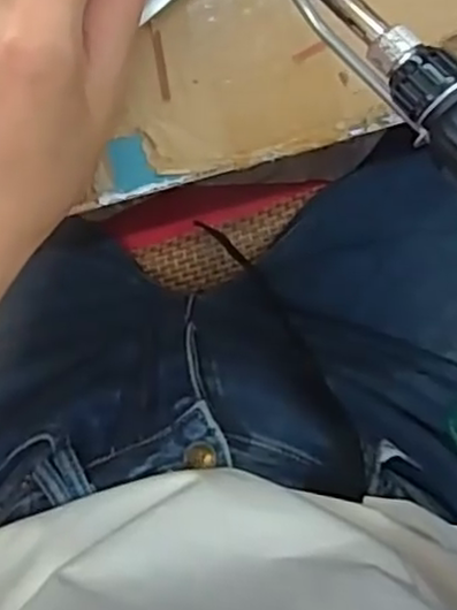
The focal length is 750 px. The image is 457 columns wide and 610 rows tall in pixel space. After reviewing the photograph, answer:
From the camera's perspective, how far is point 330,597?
0.986 ft

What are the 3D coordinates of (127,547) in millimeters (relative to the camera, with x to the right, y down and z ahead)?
(-42, 91, 320)

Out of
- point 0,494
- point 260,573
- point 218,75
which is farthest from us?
point 0,494

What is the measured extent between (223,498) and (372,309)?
0.192 metres

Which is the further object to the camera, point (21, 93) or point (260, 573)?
point (260, 573)

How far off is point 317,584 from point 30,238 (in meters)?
0.165

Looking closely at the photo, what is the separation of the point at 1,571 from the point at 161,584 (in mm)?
89

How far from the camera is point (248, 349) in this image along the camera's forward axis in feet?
1.476

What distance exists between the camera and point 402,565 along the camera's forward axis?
34.2cm

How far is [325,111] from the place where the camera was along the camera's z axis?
287 mm

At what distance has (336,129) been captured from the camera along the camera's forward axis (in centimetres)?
28.9

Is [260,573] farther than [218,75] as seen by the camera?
Yes

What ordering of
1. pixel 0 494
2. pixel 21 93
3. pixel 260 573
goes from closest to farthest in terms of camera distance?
pixel 21 93
pixel 260 573
pixel 0 494

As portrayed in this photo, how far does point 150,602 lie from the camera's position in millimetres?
289

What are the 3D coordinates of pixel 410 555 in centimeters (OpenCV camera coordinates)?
(7.1, 9.7, 35.5)

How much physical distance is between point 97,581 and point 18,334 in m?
0.227

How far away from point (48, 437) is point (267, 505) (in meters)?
0.126

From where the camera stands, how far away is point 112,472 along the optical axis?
38.4 cm

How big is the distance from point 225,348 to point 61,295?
13.9 centimetres

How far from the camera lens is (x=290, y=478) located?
0.391 m

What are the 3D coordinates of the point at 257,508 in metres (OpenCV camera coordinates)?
(0.009, 0.080, 0.344)

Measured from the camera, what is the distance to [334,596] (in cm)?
30.2
